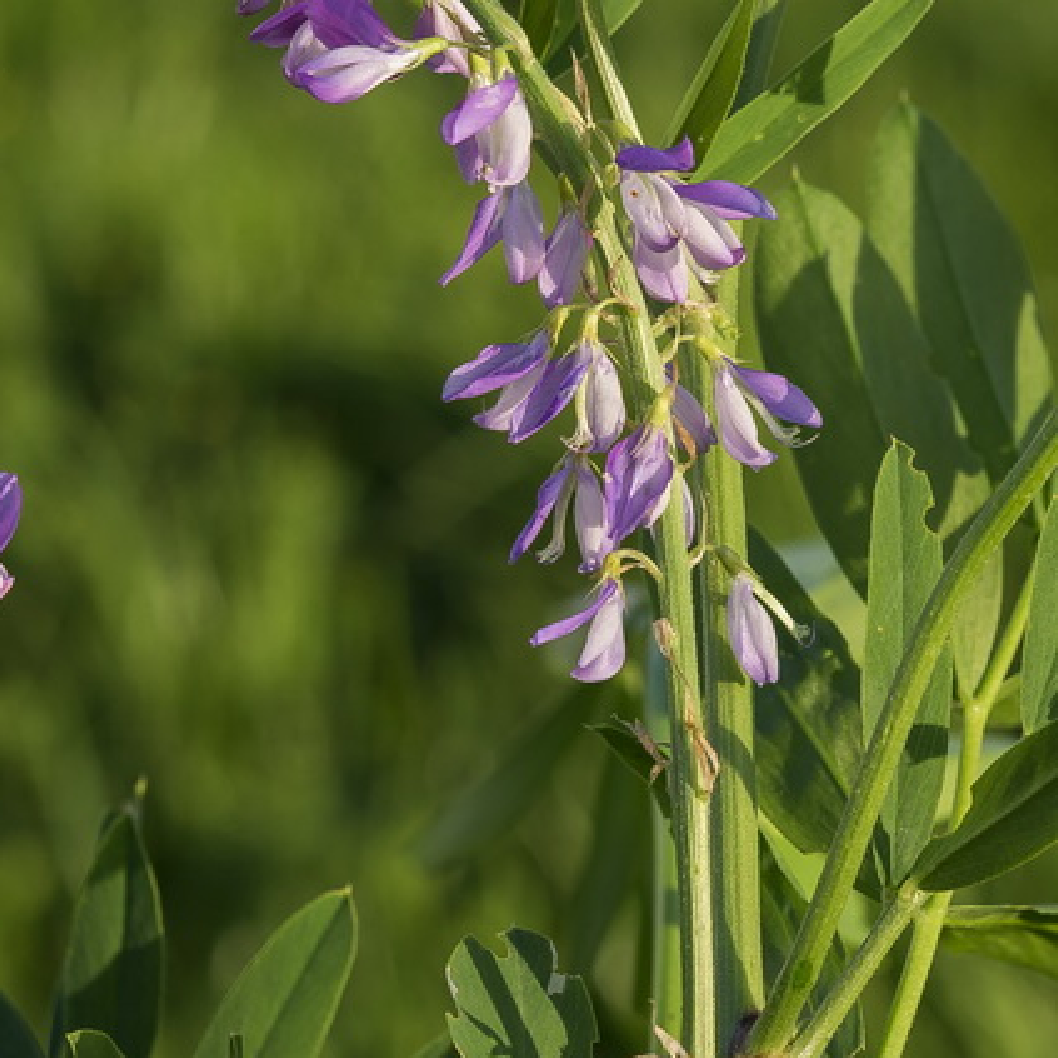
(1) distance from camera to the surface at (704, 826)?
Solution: About 29.1 cm.
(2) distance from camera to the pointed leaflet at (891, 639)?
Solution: About 30.6 cm.
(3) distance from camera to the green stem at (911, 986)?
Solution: About 31.8 cm.
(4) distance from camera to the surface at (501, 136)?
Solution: About 28.3 cm.
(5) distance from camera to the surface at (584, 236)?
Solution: About 28.6 cm.
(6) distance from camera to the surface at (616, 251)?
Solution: About 28.2 cm.
